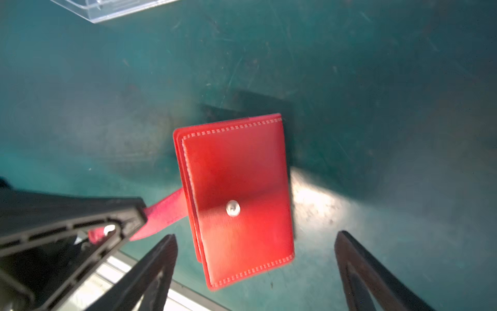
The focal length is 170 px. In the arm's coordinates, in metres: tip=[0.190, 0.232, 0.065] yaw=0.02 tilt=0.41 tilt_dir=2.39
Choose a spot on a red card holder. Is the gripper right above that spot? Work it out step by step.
Red card holder: at (232, 159)
Going straight down, the gripper lands at: (260, 221)
Gap right in the picture ≈ -0.018 m
Gap up in the picture ≈ 0.040 m
Picture right, in the arm's axes = (cos(yaw), sin(yaw)) = (cos(0.02), sin(0.02)) = (1.000, 0.020)
Picture up, in the arm's axes = (-sin(yaw), cos(yaw)) = (-0.020, 1.000)
Move = gap right × picture right + gap up × picture up = -0.018 × (1.000, 0.020) + 0.040 × (-0.020, 1.000) = (-0.019, 0.040) m
New position = tip + move = (0.190, 0.232) + (-0.019, 0.040) = (0.171, 0.272) m
Distance to move = √((-0.019)² + 0.040²) = 0.044 m
Lined up (within 0.02 m)? 0.044 ≥ 0.02, so no
